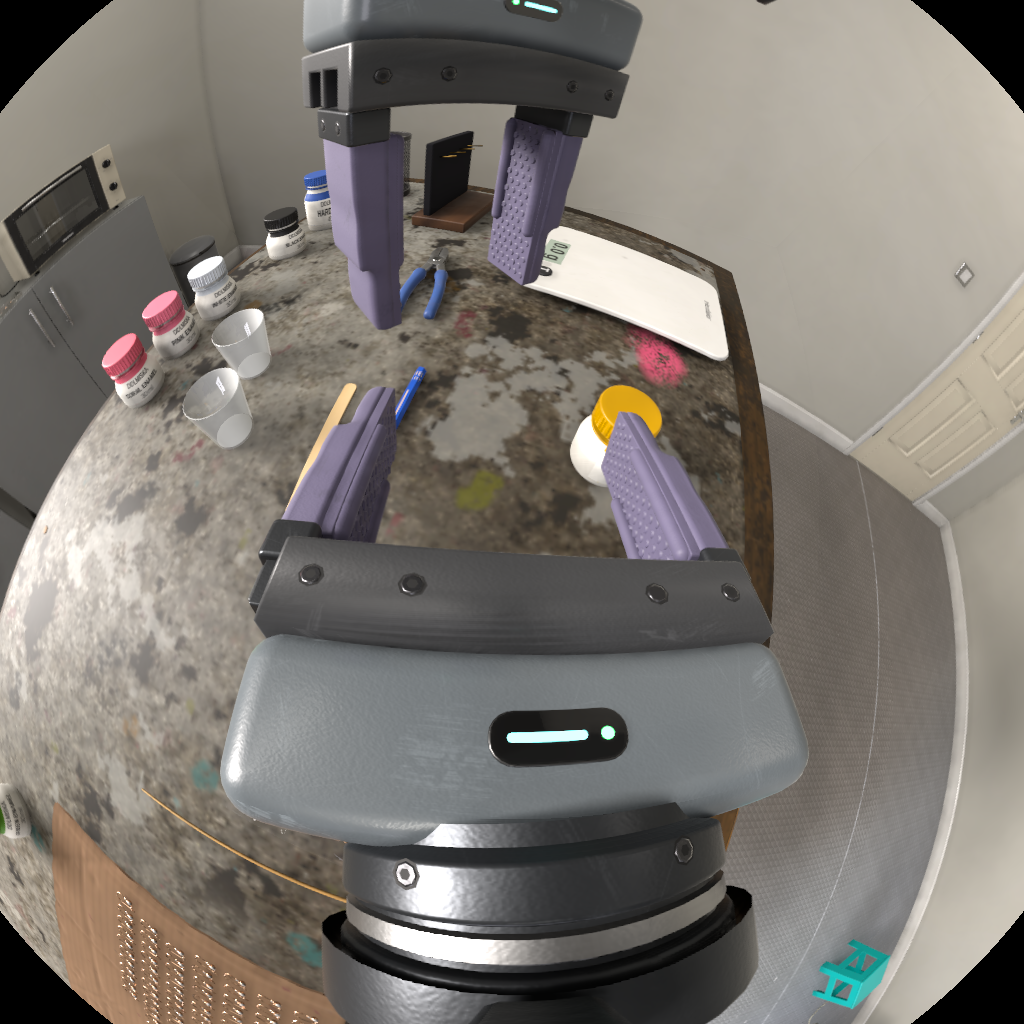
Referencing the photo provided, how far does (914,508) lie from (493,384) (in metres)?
2.966

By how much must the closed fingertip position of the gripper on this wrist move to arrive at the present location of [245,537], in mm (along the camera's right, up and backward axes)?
(-157, -48, -47)

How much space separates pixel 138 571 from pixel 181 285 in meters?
1.991

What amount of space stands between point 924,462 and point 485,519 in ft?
8.780

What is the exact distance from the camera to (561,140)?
0.311ft

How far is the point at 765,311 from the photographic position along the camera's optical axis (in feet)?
3.998

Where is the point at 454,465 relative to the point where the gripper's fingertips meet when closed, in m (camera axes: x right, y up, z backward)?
(-0.033, -0.004, -0.088)

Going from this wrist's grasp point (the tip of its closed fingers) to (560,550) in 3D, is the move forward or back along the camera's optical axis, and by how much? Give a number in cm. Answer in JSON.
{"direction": "forward", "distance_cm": 7.4}

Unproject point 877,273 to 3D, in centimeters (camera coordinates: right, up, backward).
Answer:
(139.5, 91.0, -81.6)

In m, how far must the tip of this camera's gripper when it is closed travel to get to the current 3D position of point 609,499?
0.117

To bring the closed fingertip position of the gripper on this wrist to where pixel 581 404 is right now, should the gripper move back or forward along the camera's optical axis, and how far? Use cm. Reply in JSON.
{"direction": "forward", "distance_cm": 12.6}

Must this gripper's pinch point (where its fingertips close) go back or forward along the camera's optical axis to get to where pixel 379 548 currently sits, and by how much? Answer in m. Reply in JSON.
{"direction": "back", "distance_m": 0.084}

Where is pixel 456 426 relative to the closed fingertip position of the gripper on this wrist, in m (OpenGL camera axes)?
(-0.034, 0.023, -0.101)

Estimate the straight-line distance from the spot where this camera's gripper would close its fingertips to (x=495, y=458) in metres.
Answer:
0.095

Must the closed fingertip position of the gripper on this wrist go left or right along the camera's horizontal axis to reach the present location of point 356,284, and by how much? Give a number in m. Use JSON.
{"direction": "left", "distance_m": 0.056}

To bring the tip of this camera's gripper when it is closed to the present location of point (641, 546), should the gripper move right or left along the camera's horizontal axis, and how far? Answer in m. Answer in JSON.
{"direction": "right", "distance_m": 0.044}

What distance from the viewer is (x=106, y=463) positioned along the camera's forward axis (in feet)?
0.639

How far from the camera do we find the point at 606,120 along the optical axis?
80.1 cm

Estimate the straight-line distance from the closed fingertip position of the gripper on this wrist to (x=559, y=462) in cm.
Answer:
10.6

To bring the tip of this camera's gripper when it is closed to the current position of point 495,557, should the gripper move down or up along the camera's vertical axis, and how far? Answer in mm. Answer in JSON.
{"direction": "down", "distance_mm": 41}
